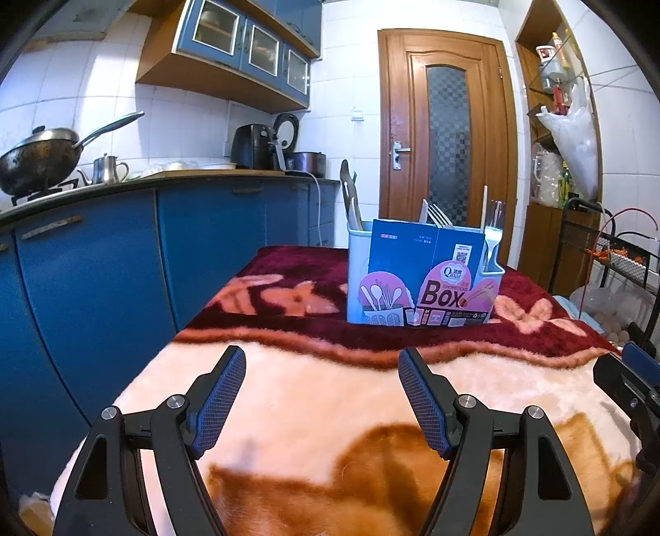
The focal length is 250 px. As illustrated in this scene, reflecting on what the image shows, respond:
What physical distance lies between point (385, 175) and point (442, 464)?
1.531m

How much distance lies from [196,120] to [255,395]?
1376 millimetres

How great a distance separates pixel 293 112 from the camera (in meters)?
1.481

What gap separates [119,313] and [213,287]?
33.0 cm

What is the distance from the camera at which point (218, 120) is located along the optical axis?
112.2cm

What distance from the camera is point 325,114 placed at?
4.664 ft

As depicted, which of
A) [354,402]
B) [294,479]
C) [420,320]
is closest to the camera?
[294,479]

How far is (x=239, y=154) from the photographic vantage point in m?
1.104

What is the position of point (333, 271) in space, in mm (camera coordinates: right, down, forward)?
(14, -17, 427)

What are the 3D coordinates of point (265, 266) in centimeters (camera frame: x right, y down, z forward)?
(-10.6, -2.8, 44.6)

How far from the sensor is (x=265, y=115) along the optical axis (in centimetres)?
145.1

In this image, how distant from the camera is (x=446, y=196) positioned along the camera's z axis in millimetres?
1322

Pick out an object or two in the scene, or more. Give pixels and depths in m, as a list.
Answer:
- utensil holder (421, 280): 0.239 m
- blanket-covered table (314, 396): 0.174 m

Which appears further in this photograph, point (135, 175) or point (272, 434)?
point (135, 175)

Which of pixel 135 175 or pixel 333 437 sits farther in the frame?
pixel 135 175

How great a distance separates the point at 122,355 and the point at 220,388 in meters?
0.611

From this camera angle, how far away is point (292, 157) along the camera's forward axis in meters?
1.352

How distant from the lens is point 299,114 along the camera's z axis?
4.848ft
